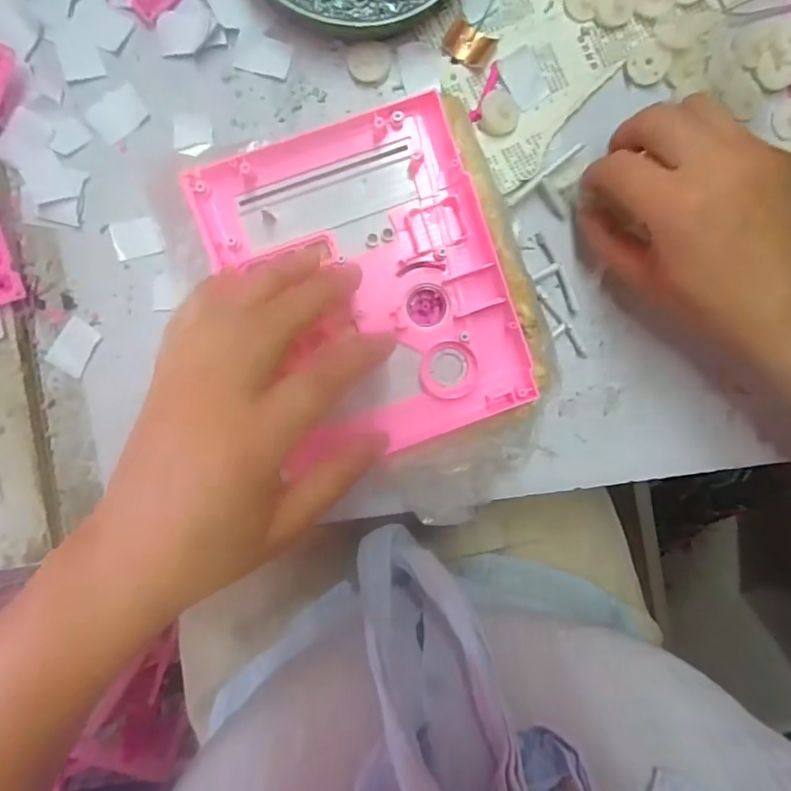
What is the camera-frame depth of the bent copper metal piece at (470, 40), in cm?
29.9
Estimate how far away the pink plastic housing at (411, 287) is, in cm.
27.7
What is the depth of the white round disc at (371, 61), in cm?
30.0
